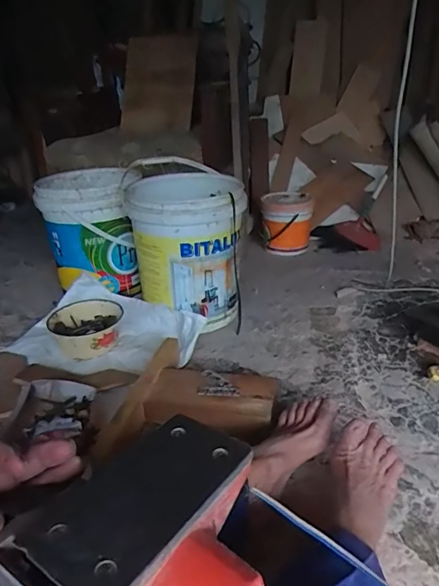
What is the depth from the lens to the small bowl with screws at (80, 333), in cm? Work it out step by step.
Edges: (46, 321), (120, 321)
Real size across the line of sight ~ 19.1 cm
Size in pixels = 120 - 46 = 74 px
Focal length ~ 450 px
Depth = focal length * real size / size in pixels = 450 * 19.1 / 74 = 116.1 cm
